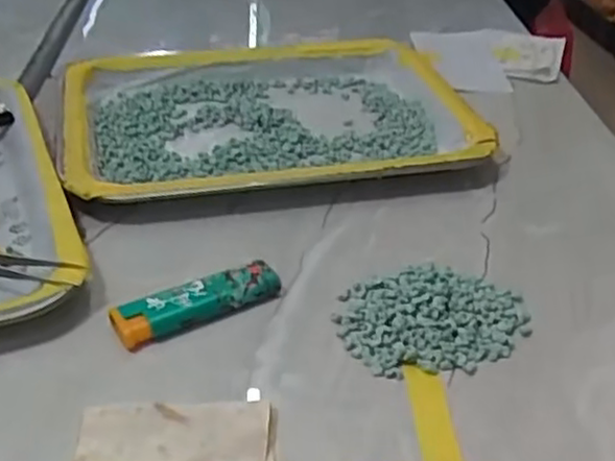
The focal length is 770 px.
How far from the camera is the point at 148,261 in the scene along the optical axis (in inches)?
15.86

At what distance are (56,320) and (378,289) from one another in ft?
0.493

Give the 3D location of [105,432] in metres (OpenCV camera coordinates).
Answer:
(-0.079, 0.079, 0.299)

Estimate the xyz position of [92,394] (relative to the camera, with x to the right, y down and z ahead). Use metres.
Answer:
(-0.090, 0.069, 0.320)

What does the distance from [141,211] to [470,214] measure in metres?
0.188

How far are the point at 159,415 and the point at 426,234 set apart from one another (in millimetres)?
189

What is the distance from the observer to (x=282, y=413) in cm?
31.0

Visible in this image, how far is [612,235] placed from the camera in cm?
44.0

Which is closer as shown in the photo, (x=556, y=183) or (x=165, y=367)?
(x=165, y=367)

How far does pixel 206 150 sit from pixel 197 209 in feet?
0.252

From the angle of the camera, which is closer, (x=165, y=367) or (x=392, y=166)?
(x=165, y=367)

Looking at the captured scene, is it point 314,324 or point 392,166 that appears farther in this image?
point 392,166

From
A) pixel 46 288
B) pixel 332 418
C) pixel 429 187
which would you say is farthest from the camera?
pixel 429 187

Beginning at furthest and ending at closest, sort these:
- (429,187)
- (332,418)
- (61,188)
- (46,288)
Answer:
1. (429,187)
2. (61,188)
3. (46,288)
4. (332,418)

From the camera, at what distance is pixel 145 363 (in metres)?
0.334

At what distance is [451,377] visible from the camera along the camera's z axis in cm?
33.2

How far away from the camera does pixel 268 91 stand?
578 millimetres

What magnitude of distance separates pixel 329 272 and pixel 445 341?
76 millimetres

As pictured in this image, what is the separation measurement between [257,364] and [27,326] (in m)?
0.104

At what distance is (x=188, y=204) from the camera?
43.2 centimetres

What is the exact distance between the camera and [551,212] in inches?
17.84

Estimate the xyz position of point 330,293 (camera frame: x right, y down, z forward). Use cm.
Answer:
(1.1, 3.1, 37.8)

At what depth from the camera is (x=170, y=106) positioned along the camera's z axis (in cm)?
54.9
